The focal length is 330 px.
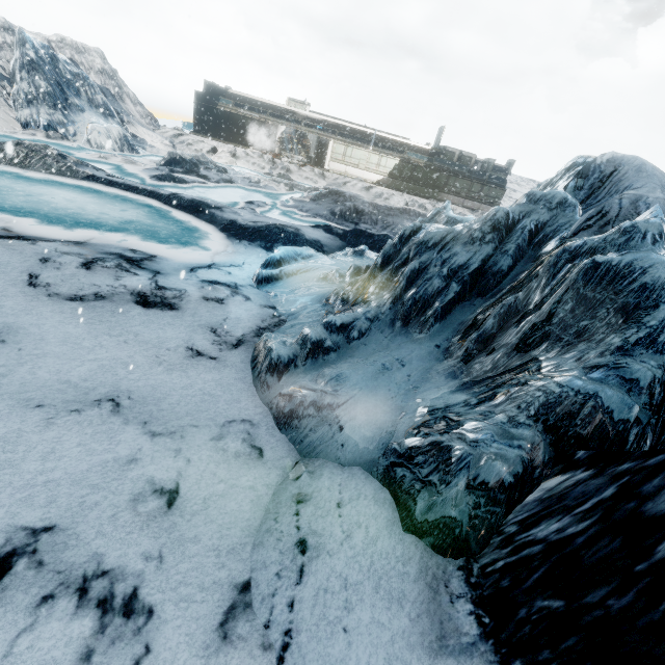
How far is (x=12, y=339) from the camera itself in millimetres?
5672

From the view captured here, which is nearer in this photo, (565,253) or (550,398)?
(550,398)

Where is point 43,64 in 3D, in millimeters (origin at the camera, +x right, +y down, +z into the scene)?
(-19133, -17691, 21984)

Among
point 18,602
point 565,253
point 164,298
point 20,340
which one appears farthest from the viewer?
point 164,298

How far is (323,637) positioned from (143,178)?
70.0ft

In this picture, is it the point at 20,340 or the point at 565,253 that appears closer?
the point at 565,253

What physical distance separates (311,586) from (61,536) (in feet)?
8.53

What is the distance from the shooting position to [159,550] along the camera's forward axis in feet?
11.5

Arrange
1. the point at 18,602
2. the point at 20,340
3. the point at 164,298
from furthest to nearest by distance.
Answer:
1. the point at 164,298
2. the point at 20,340
3. the point at 18,602

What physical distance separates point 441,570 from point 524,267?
14.8 ft

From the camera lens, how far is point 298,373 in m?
5.73

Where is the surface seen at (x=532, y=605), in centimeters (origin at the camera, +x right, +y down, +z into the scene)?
(163, 223, 271)

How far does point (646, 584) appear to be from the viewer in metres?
2.17

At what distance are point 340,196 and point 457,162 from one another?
18778mm

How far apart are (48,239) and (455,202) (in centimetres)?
3458

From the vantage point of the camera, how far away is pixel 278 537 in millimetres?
3834

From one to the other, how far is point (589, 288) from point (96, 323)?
26.4 ft

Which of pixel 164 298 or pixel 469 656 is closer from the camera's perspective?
pixel 469 656

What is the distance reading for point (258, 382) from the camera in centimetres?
607

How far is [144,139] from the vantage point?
26.9m

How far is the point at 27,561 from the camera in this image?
124 inches

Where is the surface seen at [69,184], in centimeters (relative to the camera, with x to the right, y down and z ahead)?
(-1136, -639, 1434)

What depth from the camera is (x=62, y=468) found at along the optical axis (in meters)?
4.02
